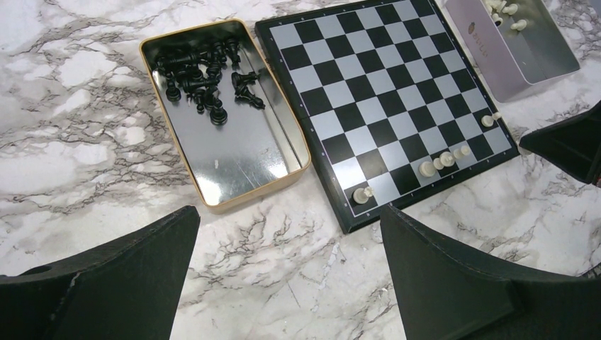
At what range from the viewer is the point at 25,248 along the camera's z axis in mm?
283

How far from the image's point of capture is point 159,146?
13.16 inches

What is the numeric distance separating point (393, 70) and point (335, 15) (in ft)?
0.357

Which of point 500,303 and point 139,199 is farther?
point 139,199

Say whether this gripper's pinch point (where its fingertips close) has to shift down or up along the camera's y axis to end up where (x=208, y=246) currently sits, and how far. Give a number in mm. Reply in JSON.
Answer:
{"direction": "down", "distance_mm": 56}

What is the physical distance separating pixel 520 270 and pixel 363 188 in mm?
282

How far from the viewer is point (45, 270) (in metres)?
0.074

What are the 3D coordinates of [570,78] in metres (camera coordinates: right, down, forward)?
(0.444, -0.158, 0.504)

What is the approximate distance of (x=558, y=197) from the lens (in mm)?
432

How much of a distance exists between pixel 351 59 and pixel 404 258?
1.103ft

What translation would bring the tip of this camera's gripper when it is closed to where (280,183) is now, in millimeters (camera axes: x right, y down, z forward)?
(-17, -8, 171)

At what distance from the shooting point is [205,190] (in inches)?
12.94

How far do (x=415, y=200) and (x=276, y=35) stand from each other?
0.874 ft

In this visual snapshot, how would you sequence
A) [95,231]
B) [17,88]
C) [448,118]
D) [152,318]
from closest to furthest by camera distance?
[152,318] → [95,231] → [17,88] → [448,118]

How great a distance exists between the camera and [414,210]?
379 millimetres

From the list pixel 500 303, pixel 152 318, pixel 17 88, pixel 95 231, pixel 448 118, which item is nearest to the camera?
pixel 500 303

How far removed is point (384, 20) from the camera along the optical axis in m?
0.428

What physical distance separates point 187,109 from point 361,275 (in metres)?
0.273

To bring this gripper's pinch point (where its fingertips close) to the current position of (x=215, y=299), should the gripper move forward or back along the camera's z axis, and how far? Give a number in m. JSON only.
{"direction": "forward", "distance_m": 0.157}

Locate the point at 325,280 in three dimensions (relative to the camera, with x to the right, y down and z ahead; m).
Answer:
(0.024, 0.117, 0.334)

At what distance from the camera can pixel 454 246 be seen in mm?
93

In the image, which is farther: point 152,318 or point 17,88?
point 17,88

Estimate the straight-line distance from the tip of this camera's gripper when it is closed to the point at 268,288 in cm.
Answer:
20.0

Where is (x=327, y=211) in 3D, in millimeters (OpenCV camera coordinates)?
(28, 44, 355)

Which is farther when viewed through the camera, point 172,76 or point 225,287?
point 172,76

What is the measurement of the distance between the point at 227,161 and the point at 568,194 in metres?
0.479

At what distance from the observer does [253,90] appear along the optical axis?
0.370 meters
